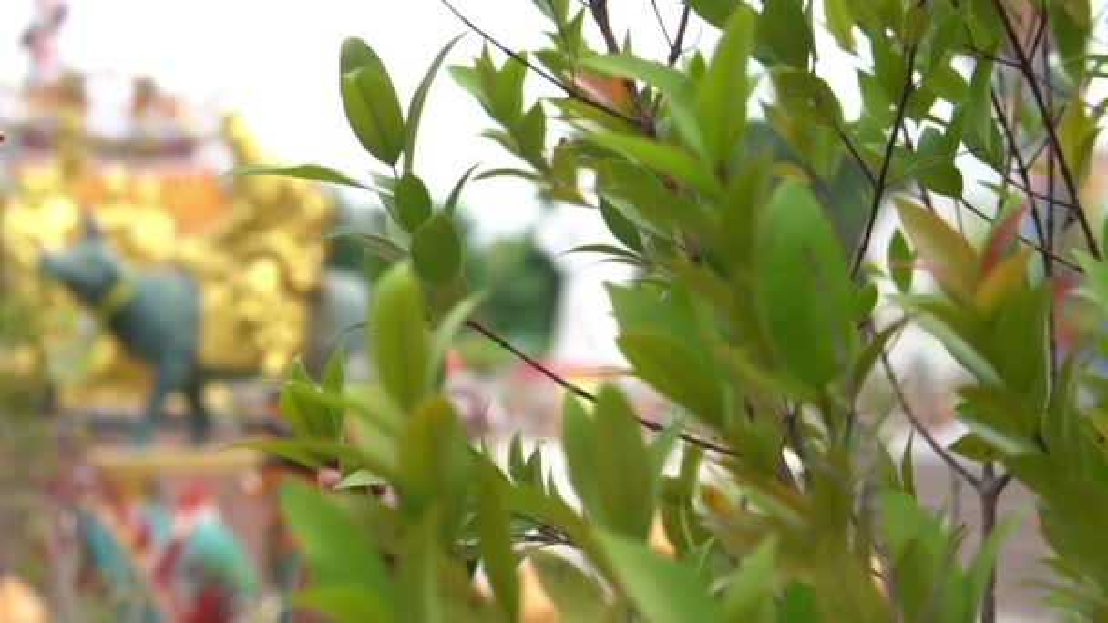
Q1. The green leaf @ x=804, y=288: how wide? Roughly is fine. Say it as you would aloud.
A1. three centimetres

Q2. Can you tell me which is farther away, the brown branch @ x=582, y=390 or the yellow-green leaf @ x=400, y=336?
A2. the brown branch

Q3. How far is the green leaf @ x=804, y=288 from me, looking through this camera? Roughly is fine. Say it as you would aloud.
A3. sixty-three centimetres

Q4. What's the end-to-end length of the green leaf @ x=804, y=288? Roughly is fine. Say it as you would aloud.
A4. six centimetres

